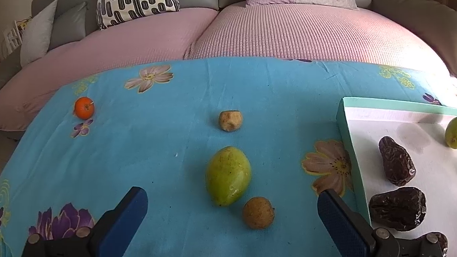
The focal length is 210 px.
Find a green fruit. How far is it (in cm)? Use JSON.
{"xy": [228, 175], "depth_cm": 15.6}
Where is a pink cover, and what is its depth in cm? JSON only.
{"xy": [163, 37], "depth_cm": 49.5}
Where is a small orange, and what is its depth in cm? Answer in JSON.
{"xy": [83, 109], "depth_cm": 25.8}
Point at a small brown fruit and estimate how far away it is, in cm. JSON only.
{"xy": [257, 211], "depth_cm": 13.9}
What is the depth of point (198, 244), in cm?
14.2
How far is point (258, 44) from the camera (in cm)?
38.5
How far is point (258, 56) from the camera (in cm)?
33.4
